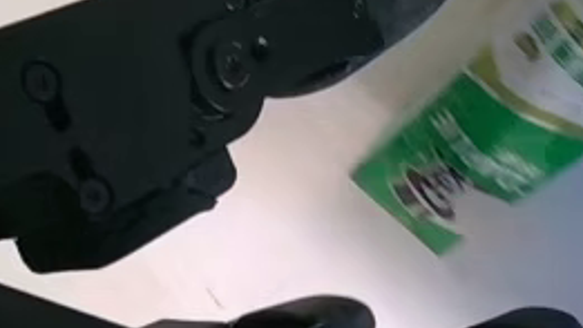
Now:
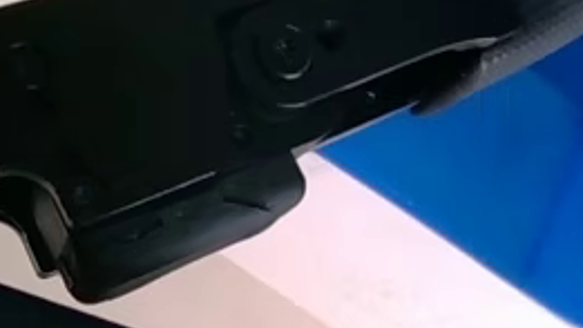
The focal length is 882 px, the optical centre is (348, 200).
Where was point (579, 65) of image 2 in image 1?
out of view
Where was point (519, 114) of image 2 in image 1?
out of view
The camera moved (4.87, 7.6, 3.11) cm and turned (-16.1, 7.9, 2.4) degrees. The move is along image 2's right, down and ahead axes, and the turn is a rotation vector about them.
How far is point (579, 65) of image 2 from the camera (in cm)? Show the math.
Same point in image 1: out of view, so can't triangulate
Depth ≈ 29.7 cm
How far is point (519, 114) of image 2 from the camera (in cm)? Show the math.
Same point in image 1: out of view, so can't triangulate
Depth ≈ 30.6 cm
